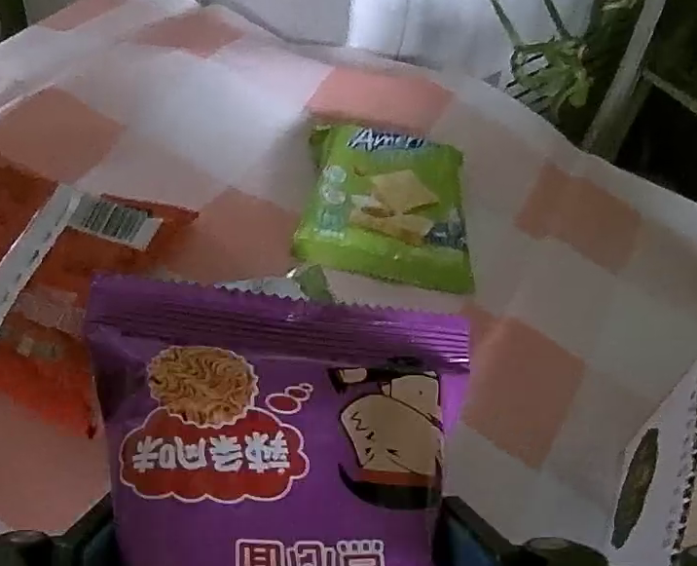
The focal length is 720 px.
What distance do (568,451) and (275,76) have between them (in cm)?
21.0

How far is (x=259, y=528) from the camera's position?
0.365 feet

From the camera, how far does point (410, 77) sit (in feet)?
1.117

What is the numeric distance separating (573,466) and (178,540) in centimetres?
15.8

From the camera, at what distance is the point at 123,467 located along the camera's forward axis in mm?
113

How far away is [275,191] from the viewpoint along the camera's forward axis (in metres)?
0.295

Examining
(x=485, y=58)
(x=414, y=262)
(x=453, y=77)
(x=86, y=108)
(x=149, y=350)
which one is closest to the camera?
(x=149, y=350)

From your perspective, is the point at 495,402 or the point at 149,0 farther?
the point at 149,0

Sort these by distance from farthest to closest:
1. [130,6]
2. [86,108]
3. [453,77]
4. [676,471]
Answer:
[130,6] → [453,77] → [86,108] → [676,471]

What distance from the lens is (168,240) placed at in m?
0.247

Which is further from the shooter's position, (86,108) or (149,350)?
(86,108)

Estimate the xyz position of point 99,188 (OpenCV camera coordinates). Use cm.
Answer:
(-10.1, -4.0, 28.3)

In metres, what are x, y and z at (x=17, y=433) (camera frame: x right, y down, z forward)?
(-0.103, 0.046, 0.206)

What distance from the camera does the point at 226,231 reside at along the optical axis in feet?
0.905

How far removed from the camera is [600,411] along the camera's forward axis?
0.244m

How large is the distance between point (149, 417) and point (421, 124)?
0.773ft

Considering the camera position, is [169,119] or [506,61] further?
[506,61]

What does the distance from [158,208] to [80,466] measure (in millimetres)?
101

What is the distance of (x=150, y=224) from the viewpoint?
9.57 inches

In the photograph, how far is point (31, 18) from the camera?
689mm

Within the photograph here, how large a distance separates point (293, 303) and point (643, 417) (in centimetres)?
16.2

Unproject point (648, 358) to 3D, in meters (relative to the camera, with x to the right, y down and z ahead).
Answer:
(0.117, 0.028, 0.264)

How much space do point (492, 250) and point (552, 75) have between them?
0.081m
